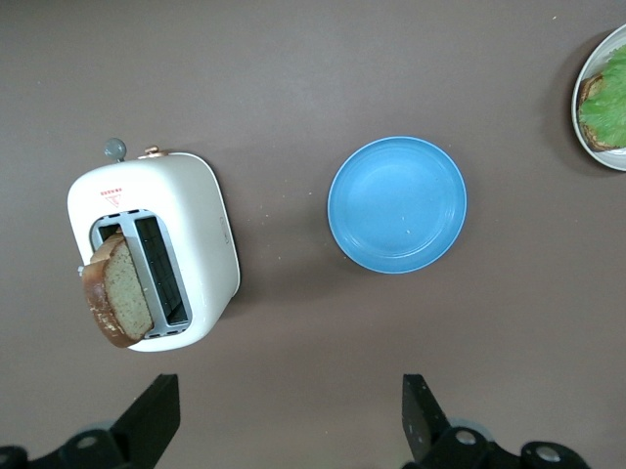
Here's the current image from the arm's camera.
### Relative to the claw's center line in the wrist camera, how far up or down is the blue plate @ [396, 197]? No need to be exact.
0.09m up.

### The toaster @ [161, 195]: how far above or below the gripper axis, as the wrist camera sees it? No need to be exact.
0.09m up.

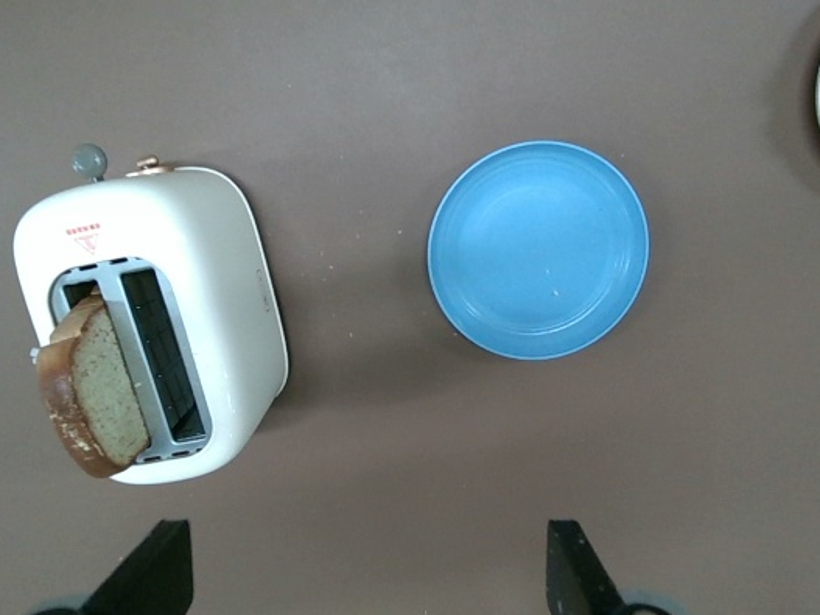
### Relative to the claw's center line in the wrist camera, how far up or down is the toaster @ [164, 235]? No need to be exact.
0.09m up.

### The blue plate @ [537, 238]: how far above or below the gripper axis, as the wrist camera sees it? No need to be exact.
0.09m up.

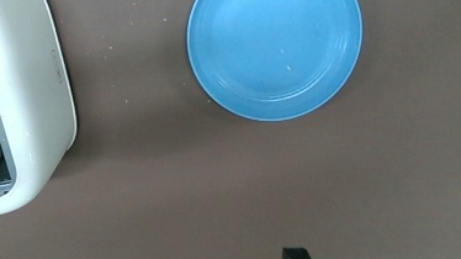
### Relative to the claw's center line in the wrist camera, how far up or down is the blue plate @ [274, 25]? No need to be exact.
0.09m up.

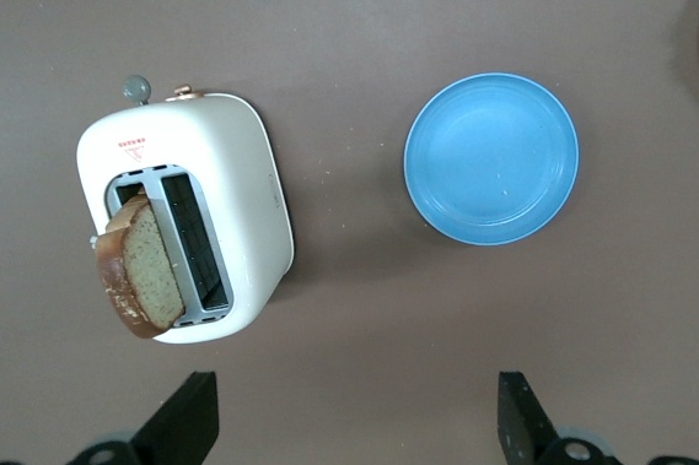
### Relative to the claw's center line in the wrist camera, how far up or down is the toaster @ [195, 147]? No need to be exact.
0.09m up.

